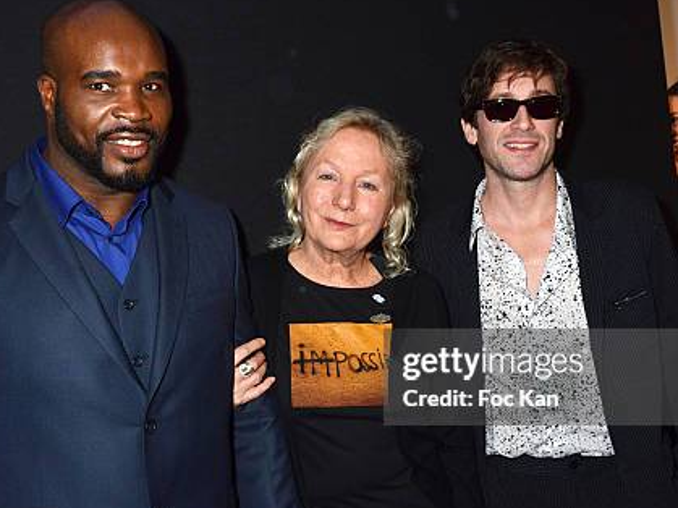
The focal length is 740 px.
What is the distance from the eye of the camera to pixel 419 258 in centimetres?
253

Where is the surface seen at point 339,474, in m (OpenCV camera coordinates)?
(0.00, 0.64, 2.13)

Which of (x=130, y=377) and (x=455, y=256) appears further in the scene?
(x=455, y=256)

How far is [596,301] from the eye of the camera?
2.33 metres

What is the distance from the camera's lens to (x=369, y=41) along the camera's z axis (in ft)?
9.20

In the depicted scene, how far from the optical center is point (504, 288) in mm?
2362

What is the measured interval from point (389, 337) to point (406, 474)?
41 cm

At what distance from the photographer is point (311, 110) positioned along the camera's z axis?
2682mm

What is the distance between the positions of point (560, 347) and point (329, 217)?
0.82 meters

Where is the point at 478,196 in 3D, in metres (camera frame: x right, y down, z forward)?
(0.47, -0.20, 2.57)

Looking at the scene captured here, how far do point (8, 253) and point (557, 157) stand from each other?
92.2 inches

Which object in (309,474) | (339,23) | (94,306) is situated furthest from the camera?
(339,23)

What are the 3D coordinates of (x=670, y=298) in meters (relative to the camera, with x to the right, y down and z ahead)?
(1.04, 0.14, 2.40)

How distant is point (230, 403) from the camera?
1864 mm

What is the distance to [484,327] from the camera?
2364mm

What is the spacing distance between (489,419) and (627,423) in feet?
1.34

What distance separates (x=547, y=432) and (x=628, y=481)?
0.93 ft

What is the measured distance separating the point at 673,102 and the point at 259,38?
244 centimetres

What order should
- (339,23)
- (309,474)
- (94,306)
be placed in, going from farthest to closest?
(339,23) → (309,474) → (94,306)

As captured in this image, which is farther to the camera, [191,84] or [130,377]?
[191,84]

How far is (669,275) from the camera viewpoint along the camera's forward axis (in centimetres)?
241

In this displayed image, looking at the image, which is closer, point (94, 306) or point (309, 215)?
point (94, 306)

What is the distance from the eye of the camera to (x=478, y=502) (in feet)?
7.43
